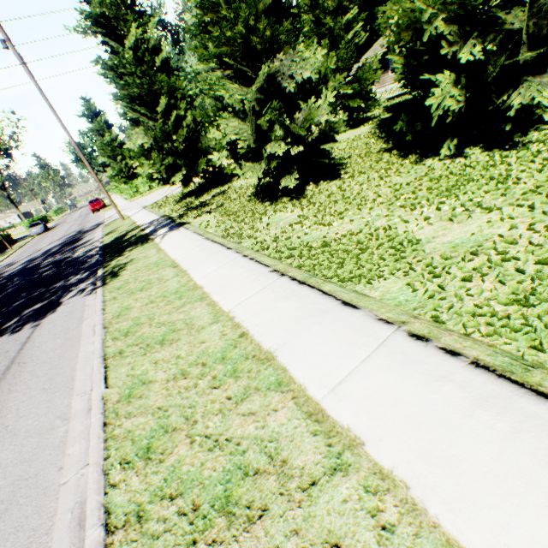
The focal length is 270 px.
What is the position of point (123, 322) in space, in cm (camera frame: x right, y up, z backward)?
(-289, -93, -528)

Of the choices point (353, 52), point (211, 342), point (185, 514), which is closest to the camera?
point (185, 514)

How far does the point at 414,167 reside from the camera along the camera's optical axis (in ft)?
24.4

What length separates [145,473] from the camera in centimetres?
249

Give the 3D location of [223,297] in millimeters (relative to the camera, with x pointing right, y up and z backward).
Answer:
(-888, -410, -4773)

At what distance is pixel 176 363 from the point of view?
3662 millimetres

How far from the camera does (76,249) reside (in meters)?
15.7

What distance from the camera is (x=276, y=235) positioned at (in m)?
6.66

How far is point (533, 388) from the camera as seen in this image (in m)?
2.01

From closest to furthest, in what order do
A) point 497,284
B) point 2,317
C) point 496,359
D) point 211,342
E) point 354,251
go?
point 496,359
point 497,284
point 211,342
point 354,251
point 2,317

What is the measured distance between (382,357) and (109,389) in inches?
138

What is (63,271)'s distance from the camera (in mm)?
11695

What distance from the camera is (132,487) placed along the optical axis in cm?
241

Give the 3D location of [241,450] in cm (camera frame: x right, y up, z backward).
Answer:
(-28, -152, -236)

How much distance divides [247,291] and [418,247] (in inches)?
109

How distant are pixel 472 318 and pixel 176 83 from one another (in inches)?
640

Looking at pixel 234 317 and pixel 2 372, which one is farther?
pixel 2 372

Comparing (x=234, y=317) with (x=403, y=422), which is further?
(x=234, y=317)

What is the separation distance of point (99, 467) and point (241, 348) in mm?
1797

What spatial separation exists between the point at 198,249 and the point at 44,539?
596 centimetres

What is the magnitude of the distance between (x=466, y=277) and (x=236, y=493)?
10.6ft

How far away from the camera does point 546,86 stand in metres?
5.21

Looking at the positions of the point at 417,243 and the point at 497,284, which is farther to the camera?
the point at 417,243
